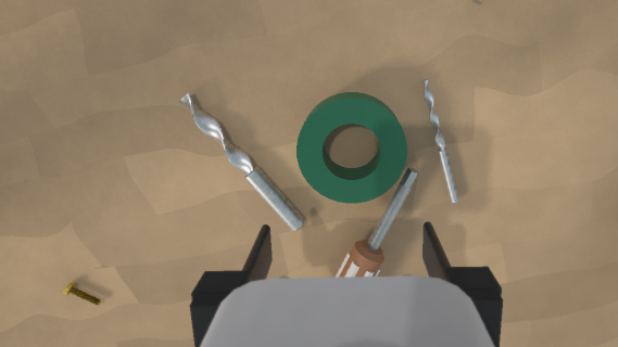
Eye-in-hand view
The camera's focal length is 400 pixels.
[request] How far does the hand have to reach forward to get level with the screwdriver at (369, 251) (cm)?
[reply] 6.0
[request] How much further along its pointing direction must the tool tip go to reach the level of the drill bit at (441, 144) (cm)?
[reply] 7.0
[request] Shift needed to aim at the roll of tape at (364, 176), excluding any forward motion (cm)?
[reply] 1.0 to the right, then 0.8 up
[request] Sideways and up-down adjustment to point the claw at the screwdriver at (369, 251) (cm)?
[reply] 1.3 to the right, then 3.9 down
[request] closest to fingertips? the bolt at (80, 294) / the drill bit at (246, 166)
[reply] drill bit
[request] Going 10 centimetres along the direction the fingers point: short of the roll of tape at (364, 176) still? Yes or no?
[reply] no
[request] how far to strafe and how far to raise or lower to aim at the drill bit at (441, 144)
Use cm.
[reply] 5.4 to the right, then 2.3 up
